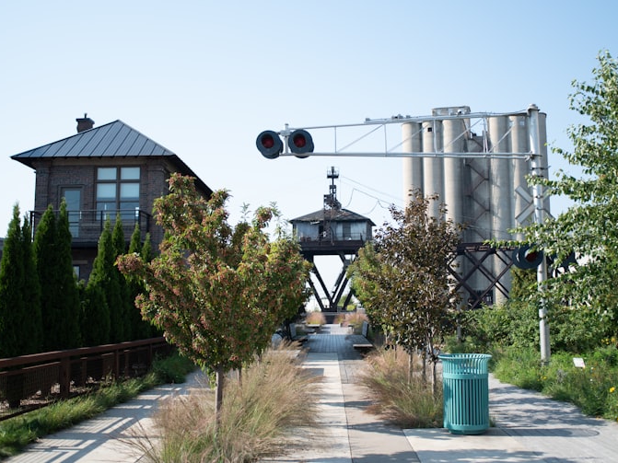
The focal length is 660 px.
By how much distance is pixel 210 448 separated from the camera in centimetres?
734

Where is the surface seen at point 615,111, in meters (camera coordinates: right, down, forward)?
(4.77, -1.86, 9.98)

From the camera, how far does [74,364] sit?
1260 centimetres

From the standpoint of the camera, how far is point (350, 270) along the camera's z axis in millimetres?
28770

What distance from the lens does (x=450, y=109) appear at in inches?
1642

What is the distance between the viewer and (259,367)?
13.8 m

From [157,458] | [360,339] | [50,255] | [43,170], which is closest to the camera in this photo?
[157,458]

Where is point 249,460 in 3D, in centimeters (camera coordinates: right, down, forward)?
(-71, 275, 795)

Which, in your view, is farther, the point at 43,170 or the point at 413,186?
the point at 413,186

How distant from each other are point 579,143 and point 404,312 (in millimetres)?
4090

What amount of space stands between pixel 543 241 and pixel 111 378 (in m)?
9.12

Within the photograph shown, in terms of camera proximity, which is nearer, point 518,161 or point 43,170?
point 43,170

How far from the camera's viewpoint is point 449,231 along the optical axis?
1269 centimetres

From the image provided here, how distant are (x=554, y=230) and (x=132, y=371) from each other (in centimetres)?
1056

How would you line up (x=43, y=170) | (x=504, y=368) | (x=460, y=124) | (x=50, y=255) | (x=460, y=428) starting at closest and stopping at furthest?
(x=460, y=428)
(x=50, y=255)
(x=504, y=368)
(x=43, y=170)
(x=460, y=124)

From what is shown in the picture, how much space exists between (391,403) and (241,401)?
269 centimetres

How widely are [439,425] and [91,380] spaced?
718 cm

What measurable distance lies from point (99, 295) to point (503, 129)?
38355 mm

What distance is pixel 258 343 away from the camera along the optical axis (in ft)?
31.0

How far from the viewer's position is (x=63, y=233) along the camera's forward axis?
14.3 m

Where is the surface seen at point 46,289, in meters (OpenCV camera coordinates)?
(-5.36, 1.19, 13.85)

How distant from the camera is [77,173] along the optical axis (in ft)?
86.9

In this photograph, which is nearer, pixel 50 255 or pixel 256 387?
pixel 256 387
